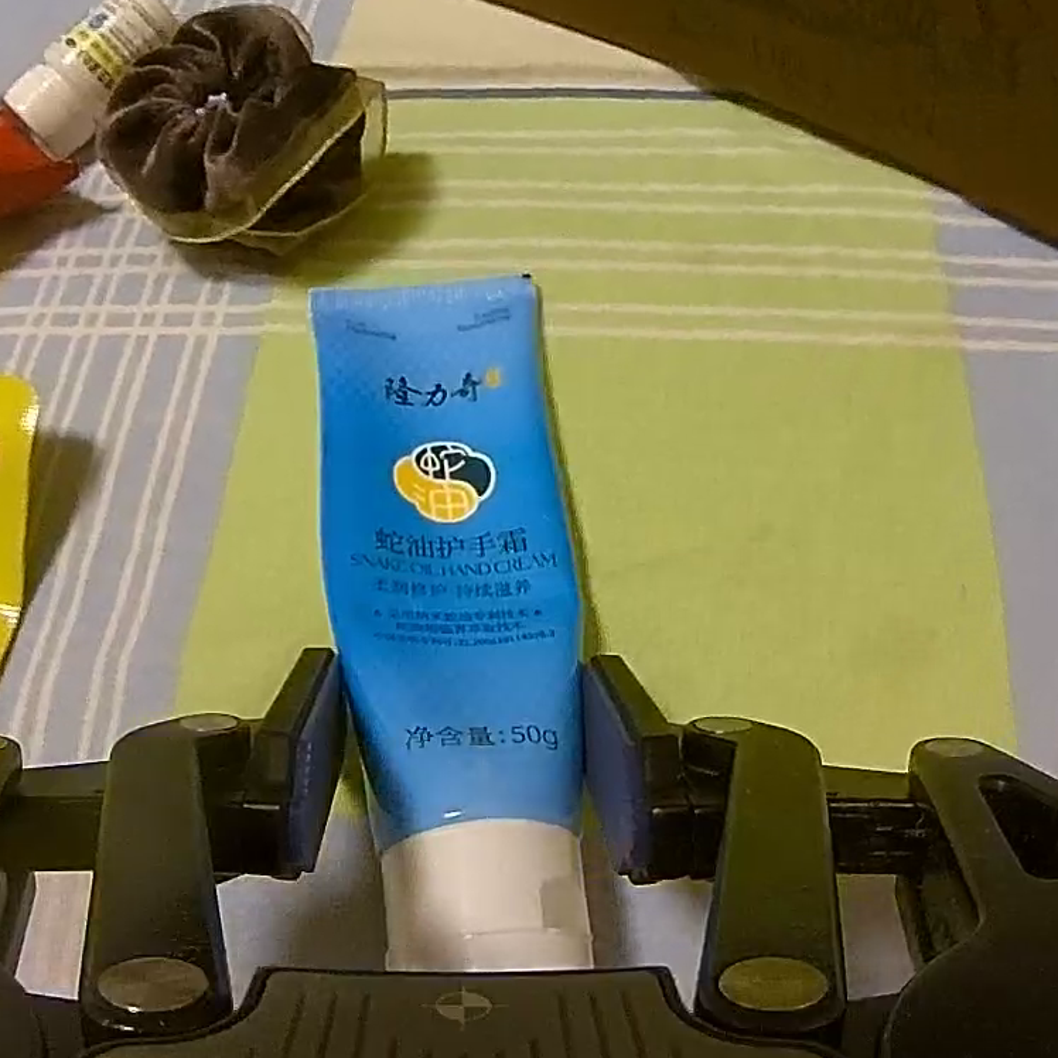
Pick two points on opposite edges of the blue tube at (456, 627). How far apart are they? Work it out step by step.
Real size ≈ 3.5 cm
Opposite edges: (335, 636), (580, 618)
Apparent size = sqrt((580 - 335)^2 + (636 - 618)^2) = 246 px
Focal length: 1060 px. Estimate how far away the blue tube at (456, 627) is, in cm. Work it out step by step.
Distance = focal length * real size / apparent size = 1060 * 3.5 / 246 = 15.1 cm
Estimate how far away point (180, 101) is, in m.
0.216
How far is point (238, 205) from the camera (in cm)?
20.9
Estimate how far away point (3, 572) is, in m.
0.192
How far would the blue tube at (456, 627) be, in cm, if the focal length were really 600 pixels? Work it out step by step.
Distance = focal length * real size / apparent size = 600 * 3.5 / 246 = 8.5 cm
